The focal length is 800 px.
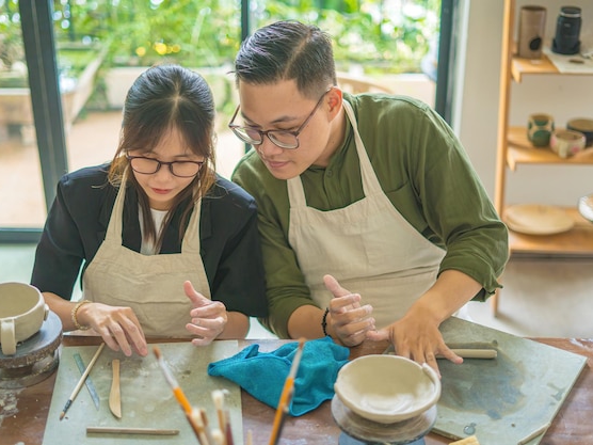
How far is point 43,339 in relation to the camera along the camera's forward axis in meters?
1.68

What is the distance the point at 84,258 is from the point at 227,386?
655 millimetres

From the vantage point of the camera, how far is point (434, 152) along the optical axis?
2.12 metres

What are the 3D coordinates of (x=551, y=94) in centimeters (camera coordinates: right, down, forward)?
(120, -60, 377)

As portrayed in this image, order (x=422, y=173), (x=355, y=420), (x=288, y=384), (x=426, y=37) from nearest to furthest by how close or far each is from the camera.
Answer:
(x=288, y=384)
(x=355, y=420)
(x=422, y=173)
(x=426, y=37)

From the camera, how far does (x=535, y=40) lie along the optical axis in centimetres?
332

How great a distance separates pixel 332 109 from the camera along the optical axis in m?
2.04

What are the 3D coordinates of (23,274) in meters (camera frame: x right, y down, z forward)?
(-1.31, 0.25, 3.82)

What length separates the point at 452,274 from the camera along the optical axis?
197 centimetres

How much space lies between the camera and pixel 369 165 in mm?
2150

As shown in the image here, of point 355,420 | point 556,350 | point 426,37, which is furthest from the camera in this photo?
point 426,37

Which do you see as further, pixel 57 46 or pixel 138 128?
pixel 57 46

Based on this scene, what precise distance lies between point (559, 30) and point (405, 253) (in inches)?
63.3

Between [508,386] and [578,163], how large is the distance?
1863 mm

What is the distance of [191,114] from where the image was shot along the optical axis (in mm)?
1895

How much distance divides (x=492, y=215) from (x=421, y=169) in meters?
0.22

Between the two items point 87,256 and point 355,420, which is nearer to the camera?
point 355,420

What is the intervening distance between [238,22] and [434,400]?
265cm

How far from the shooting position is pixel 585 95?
3763mm

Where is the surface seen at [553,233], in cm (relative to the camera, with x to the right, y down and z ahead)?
(115, 5, 358)

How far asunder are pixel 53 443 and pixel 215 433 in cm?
53

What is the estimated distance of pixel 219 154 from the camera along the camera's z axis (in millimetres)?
4533

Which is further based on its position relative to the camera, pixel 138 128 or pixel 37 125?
pixel 37 125
